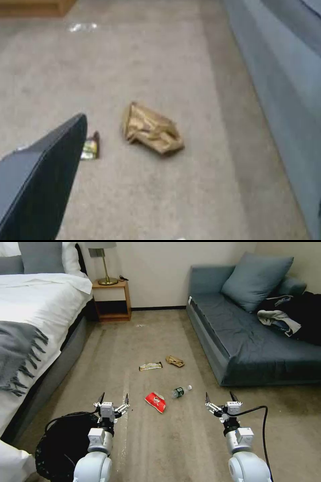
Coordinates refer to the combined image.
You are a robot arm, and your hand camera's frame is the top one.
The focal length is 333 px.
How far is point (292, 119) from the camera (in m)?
0.620
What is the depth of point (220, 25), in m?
1.527
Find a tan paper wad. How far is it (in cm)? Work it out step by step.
Pixel: (150, 130)
Endpoints: (123, 117), (182, 147)
Apparent size = √((182 - 123)² + (147 - 117)²) = 66 px
Real size ≈ 16.1 cm
Depth = focal length · real size / apparent size = 333 · 16.1 / 66 = 81.2 cm
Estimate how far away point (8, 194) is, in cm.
7.6
